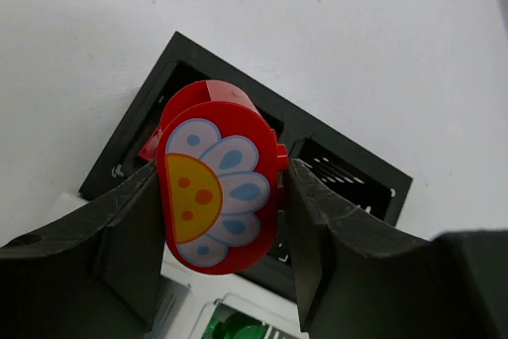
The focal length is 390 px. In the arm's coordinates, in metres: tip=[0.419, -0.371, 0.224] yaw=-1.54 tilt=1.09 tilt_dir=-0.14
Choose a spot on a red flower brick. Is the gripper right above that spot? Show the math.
Red flower brick: pixel (214, 209)
Where the gripper would land: (226, 166)
Gap right in the image ≈ -0.008 m
Gap up in the image ≈ -0.016 m
Image right, in the arm's axes = (cos(yaw), sin(yaw)) = (cos(-1.54), sin(-1.54)) = (0.031, -1.000)
Image up, in the arm's axes = (-sin(yaw), cos(yaw)) = (1.000, 0.031)
Move = gap right * image right + gap up * image up = -0.008 * (0.031, -1.000) + (-0.016) * (1.000, 0.031) = (-0.016, 0.008) m
Goal = tip + move = (0.419, -0.371) + (-0.016, 0.008) = (0.403, -0.363) m
Length of the move = sqrt((-0.016)^2 + 0.008^2) = 0.018 m
Lined up (within 0.02 m)? 0.018 < 0.02, so yes
